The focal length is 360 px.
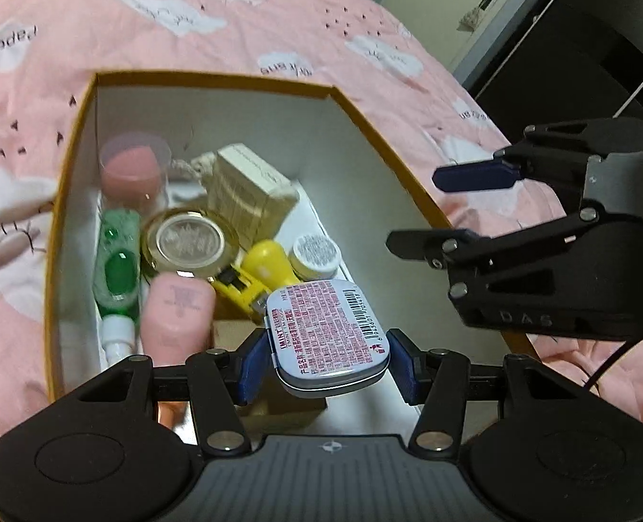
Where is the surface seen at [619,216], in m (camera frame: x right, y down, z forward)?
(0.112, -0.016, 0.098)

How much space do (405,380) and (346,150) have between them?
227 millimetres

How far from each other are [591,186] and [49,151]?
1.236 feet

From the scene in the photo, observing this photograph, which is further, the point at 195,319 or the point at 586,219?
the point at 195,319

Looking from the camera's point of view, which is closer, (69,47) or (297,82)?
(297,82)

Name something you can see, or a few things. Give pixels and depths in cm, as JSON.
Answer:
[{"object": "bed", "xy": [177, 21], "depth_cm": 50.7}, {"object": "mint tin", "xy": [329, 331], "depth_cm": 13.6}, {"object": "box", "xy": [215, 80], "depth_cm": 24.8}]

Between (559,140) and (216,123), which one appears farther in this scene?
(216,123)

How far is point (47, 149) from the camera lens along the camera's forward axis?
234mm

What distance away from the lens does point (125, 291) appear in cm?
18.6

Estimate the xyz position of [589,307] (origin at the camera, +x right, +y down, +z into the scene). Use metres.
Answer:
(0.082, 0.015, 0.086)

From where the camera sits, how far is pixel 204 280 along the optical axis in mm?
216

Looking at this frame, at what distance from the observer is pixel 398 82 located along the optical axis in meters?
0.732

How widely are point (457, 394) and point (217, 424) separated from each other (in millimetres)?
56

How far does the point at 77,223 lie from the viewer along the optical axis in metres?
0.162

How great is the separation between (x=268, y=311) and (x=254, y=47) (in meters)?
0.584

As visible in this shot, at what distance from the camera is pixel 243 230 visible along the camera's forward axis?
0.902ft

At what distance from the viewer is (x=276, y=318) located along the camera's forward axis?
14.2 centimetres

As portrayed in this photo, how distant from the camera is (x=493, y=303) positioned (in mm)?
112
